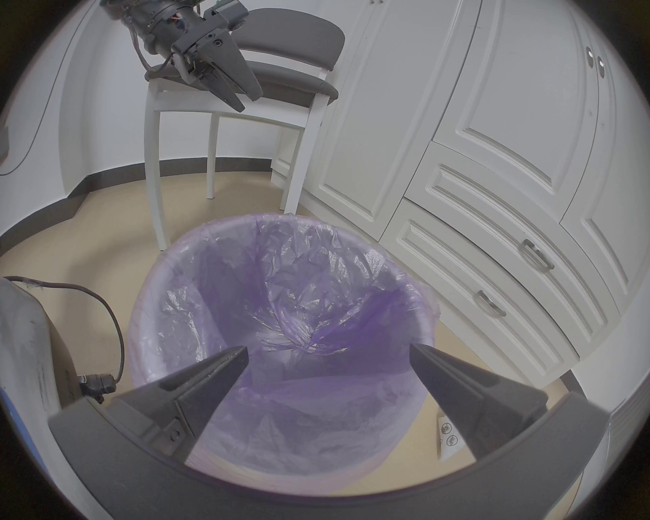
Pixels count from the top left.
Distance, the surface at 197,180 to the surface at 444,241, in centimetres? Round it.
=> 112
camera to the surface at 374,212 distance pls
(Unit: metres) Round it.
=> 0.58
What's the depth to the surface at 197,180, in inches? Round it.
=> 30
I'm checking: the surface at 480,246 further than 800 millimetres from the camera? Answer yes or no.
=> No.
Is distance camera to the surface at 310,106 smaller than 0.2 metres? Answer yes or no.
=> No.
